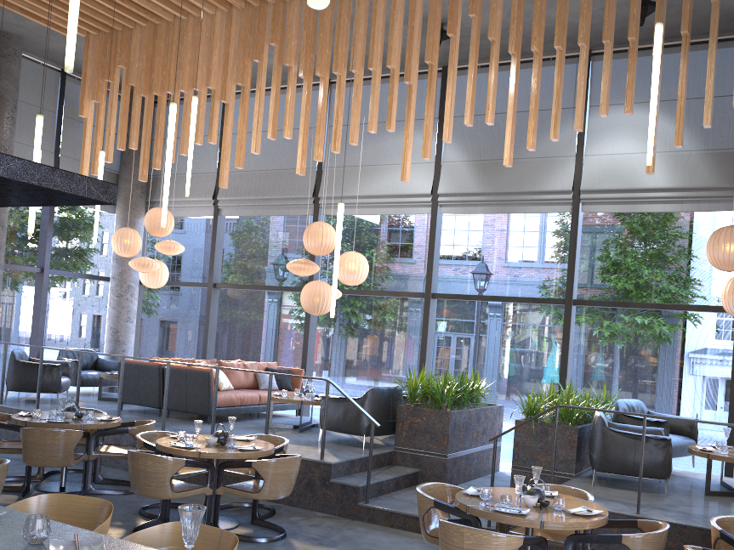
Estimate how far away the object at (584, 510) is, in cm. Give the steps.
Endpoints: (566, 510), (603, 510)
True size ≈ 25.9 cm
Size in the image = 603 - 566 = 37 px
Focal length ≈ 750 px
Depth = focal length · true size / size in the image = 750 · 25.9 / 37 = 525.0 cm
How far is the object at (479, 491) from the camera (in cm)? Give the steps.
Endpoints: (462, 490), (492, 491)
True size ≈ 22.6 cm
Size in the image = √((492 - 462)² + (491 - 490)²) = 30 px
Depth = focal length · true size / size in the image = 750 · 22.6 / 30 = 565.0 cm
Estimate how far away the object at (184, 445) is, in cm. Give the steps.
Endpoints: (169, 443), (199, 447)
True size ≈ 27.3 cm
Size in the image = √((199 - 169)² + (447 - 443)²) = 30 px
Depth = focal length · true size / size in the image = 750 · 27.3 / 30 = 682.5 cm
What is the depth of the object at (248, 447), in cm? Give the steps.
Endpoints: (235, 448), (262, 447)
True size ≈ 25.0 cm
Size in the image = √((262 - 235)² + (448 - 447)²) = 27 px
Depth = focal length · true size / size in the image = 750 · 25.0 / 27 = 694.4 cm
